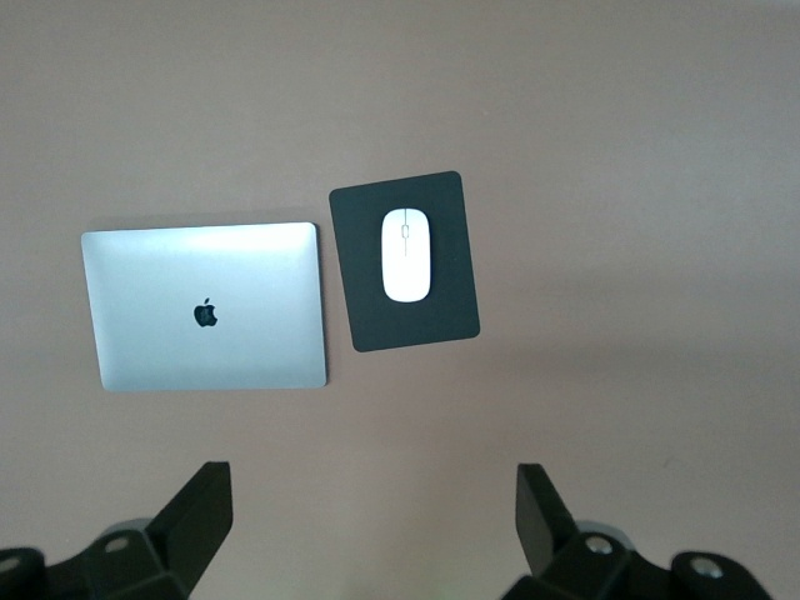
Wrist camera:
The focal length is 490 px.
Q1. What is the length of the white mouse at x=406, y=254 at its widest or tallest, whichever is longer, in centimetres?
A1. 11.2 centimetres.

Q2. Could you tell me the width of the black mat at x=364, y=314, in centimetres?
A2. 16.3 centimetres.

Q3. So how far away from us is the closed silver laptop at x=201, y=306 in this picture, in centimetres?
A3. 62.0 centimetres.

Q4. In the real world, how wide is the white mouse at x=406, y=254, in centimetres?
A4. 5.9 centimetres.

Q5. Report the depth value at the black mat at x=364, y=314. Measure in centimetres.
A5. 62.2 centimetres.

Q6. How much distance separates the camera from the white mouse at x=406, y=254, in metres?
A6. 0.588 metres.

